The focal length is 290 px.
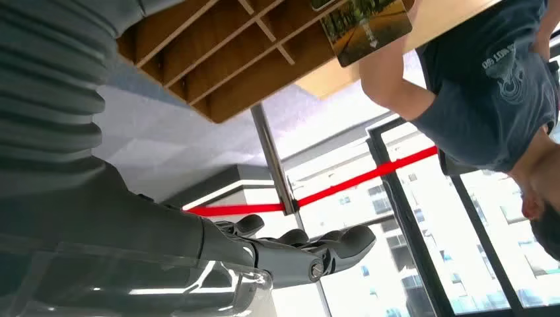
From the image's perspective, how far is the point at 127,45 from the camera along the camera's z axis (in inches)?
5.64

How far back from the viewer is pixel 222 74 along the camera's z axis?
163mm

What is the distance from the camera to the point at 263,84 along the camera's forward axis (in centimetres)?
17.5

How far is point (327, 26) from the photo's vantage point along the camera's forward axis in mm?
148

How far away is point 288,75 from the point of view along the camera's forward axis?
167 millimetres

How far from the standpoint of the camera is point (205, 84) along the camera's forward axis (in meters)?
0.168

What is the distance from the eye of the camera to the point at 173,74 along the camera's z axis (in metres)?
0.156
